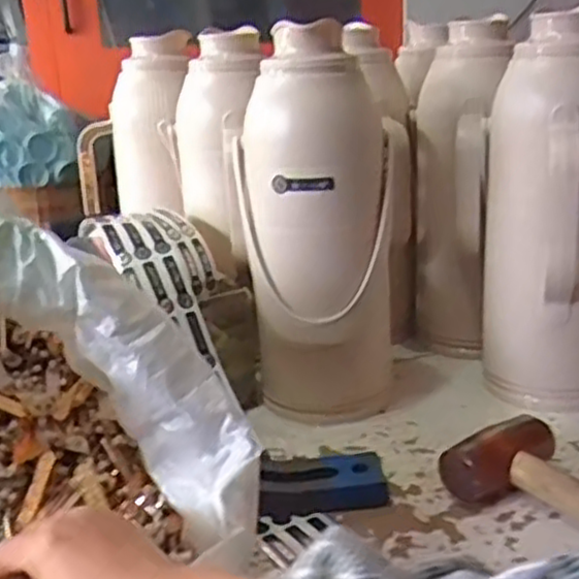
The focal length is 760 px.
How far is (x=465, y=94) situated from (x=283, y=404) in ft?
1.265

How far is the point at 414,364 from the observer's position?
0.853 meters

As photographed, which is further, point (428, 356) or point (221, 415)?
point (428, 356)

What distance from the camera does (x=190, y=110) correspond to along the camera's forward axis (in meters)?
0.819

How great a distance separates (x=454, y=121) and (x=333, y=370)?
11.92 inches

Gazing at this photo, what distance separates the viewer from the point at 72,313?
1.601ft

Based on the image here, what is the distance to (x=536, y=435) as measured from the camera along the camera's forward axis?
0.609 metres

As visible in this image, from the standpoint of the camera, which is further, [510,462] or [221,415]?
[510,462]

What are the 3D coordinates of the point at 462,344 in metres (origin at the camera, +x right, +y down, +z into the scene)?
(0.200, 0.063, 0.868)

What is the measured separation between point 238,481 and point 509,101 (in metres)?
0.427

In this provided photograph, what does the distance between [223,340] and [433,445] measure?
0.222 m

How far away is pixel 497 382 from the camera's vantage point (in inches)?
30.14

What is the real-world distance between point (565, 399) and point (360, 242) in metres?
0.255

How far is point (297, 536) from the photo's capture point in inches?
22.12

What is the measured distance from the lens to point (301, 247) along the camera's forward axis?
2.262 ft

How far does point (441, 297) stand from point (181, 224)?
0.302 m

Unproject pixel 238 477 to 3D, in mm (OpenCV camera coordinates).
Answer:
(-31, 116, 470)

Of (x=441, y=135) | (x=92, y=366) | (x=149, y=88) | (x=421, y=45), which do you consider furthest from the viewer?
(x=421, y=45)

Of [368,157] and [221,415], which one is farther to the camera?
[368,157]

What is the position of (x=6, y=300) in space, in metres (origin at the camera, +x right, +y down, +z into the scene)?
(-0.175, 0.007, 0.480)

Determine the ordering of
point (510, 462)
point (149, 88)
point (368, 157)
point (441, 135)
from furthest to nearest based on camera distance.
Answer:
point (149, 88) → point (441, 135) → point (368, 157) → point (510, 462)

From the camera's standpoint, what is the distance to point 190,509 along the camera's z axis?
1.563 feet

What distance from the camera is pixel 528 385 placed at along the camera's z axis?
2.416 ft
